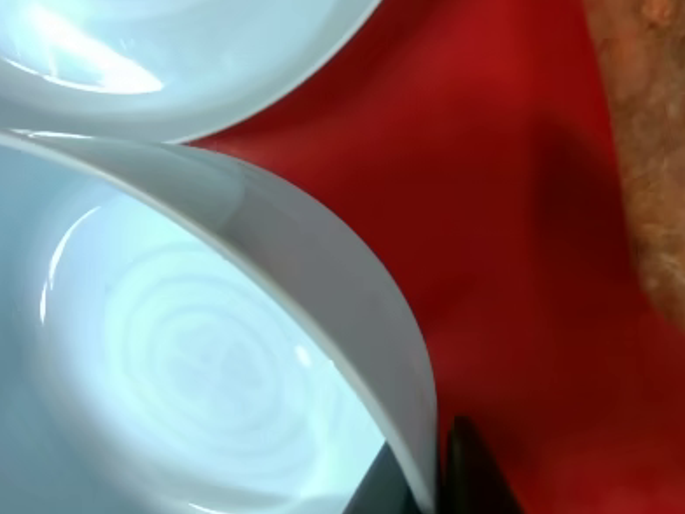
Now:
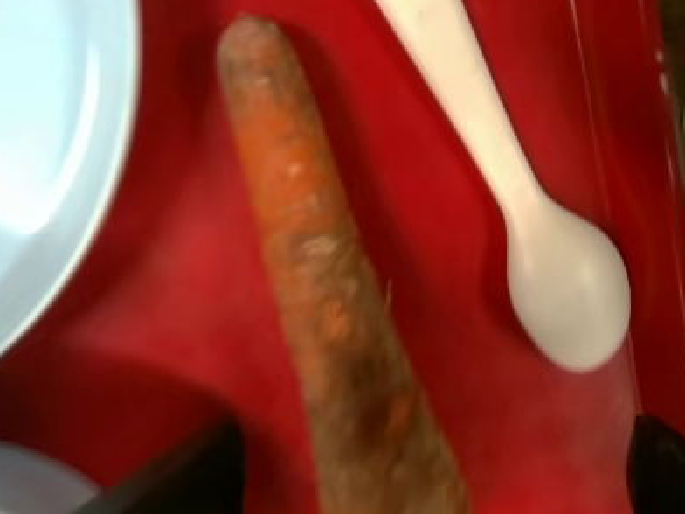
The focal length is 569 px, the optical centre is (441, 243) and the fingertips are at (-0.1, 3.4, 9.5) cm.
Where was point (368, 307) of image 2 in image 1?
out of view
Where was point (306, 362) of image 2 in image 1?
[623, 49]
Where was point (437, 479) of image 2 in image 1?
out of view
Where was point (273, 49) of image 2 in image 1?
out of view
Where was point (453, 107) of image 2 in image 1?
out of view
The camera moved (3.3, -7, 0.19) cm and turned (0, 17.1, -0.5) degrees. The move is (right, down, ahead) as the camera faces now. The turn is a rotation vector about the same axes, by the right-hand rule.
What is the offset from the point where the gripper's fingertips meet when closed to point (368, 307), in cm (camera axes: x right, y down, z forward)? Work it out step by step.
In image 1: out of view, so can't triangulate
Depth by eye ≈ 13.2 cm
Right of the camera = (x − centre x) × depth ÷ focal length = (368 − 441) × 13.2 ÷ 569 = -1.7 cm
Down from the camera = (y − centre y) × depth ÷ focal length = (307 − 243) × 13.2 ÷ 569 = 1.5 cm
From the fingertips = (right, down, depth) − fingertips = (-1.7, 1.5, 13.2) − (-0.1, 3.4, 9.5) = (-1.6, -1.9, 3.7) cm
If I closed now, would that point be between the fingertips? no
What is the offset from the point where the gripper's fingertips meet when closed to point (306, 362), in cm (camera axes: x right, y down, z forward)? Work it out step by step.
In image 1: (623, 49)
Lens distortion: small
Without the rotation = (623, 49) rotated by (0, -17.1, 0.5) degrees = (449, 59)
Disparity in y = 59 − 362 = -303 px
Pixels from centre = 59 − 243 = -184 px
Depth = (focal length × move down − pixels from centre × move ahead) ÷ disparity = (569 × (-7) − (-184) × 0.19) ÷ (-303) = (-3983 − (-34.96)) ÷ (-303) = -3948.04 ÷ (-303) = 13.0 cm
Right of the camera = (x − centre x) × depth ÷ focal length = (306 − 441) × 13.0 ÷ 569 = -3.1 cm
Down from the camera = (y − centre y) × depth ÷ focal length = (362 − 243) × 13.0 ÷ 569 = 2.7 cm
From the fingertips = (right, down, depth) − fingertips = (-3.1, 2.7, 13.0) − (-0.1, 3.4, 9.5) = (-3.0, -0.7, 3.5) cm
If I closed now, would that point be between the fingertips? no
